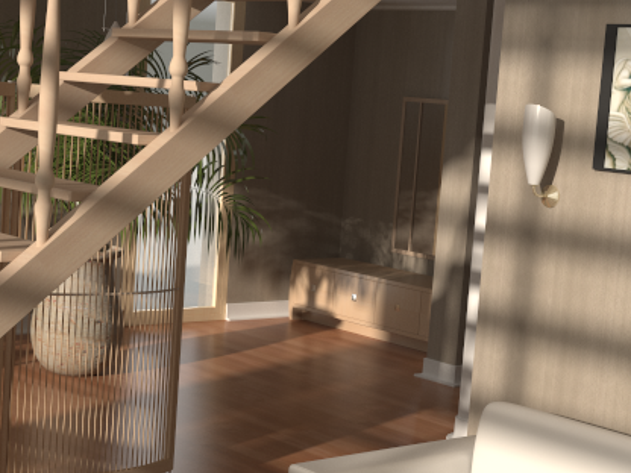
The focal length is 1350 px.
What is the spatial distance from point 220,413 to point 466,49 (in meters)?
2.68

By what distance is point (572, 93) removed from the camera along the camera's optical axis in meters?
4.60

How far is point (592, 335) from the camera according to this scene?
14.9 ft

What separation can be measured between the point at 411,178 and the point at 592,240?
5.42 metres

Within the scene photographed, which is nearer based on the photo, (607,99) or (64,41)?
(607,99)

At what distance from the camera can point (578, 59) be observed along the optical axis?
458 centimetres

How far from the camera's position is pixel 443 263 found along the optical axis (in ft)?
27.0

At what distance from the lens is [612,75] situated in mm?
4450

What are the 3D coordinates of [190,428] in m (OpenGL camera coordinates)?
(-0.62, -0.95, -6.69)

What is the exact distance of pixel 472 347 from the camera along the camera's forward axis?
6.69 m

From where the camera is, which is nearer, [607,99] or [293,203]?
[607,99]

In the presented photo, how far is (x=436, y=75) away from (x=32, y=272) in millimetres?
6359

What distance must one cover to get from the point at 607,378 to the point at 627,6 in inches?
49.0

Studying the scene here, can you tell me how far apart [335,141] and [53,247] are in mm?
6744

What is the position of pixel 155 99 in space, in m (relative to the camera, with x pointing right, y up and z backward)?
(-0.61, 0.53, -5.23)

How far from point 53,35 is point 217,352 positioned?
16.9 ft

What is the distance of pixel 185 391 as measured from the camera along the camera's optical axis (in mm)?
7490

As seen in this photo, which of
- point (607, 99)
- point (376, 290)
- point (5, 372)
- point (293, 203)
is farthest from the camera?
point (293, 203)

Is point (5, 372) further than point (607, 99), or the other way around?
point (5, 372)

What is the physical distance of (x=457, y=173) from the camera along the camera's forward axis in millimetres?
8141

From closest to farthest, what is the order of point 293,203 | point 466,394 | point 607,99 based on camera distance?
point 607,99 < point 466,394 < point 293,203

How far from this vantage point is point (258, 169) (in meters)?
9.97

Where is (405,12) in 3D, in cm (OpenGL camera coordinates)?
(67, 166, -1000)
